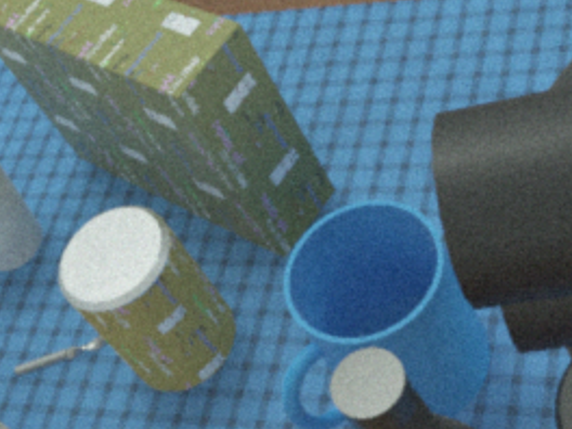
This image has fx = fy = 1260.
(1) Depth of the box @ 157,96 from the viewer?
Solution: The box @ 157,96 sits 73.8 cm from the camera.
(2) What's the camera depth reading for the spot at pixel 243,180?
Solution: Relative to the camera, the spot at pixel 243,180 sits at a depth of 78.6 cm.
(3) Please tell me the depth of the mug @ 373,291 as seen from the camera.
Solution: The camera is separated from the mug @ 373,291 by 77.6 cm.
